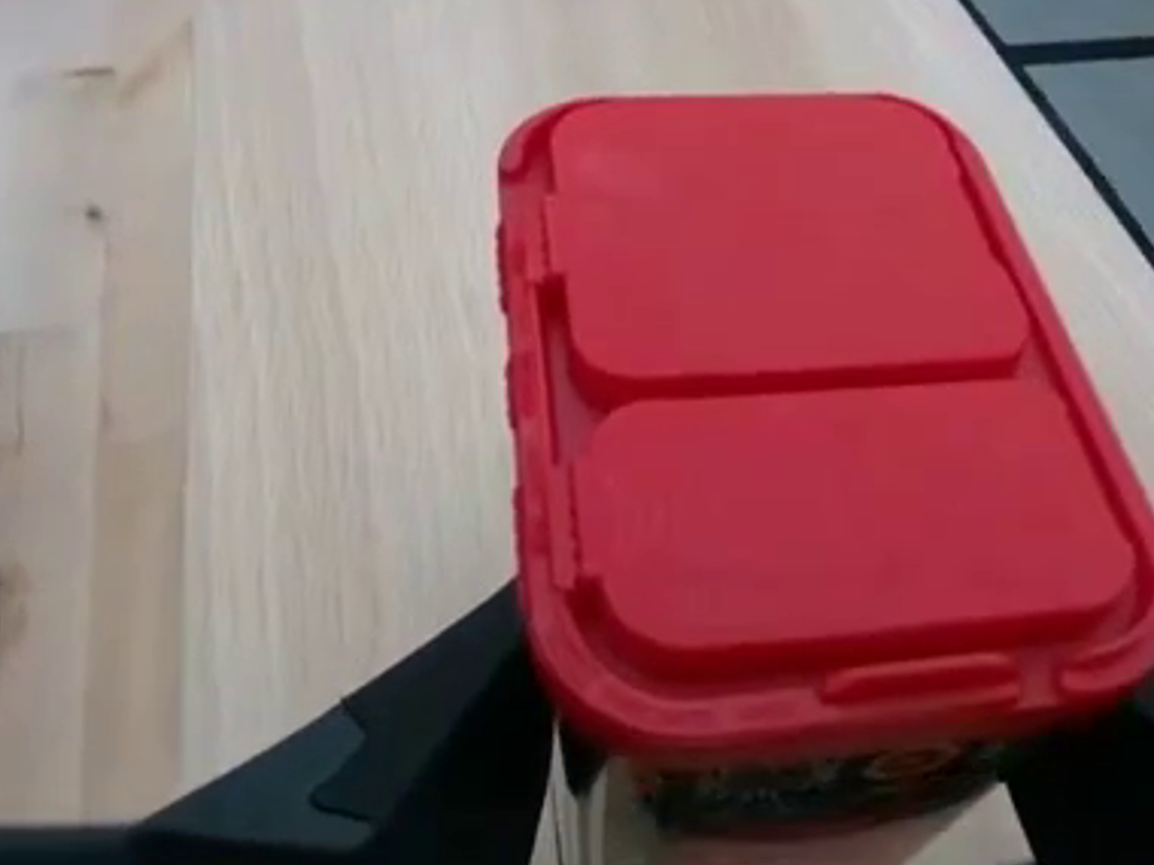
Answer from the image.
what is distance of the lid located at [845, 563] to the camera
6.7cm
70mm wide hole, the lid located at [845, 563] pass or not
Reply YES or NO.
YES
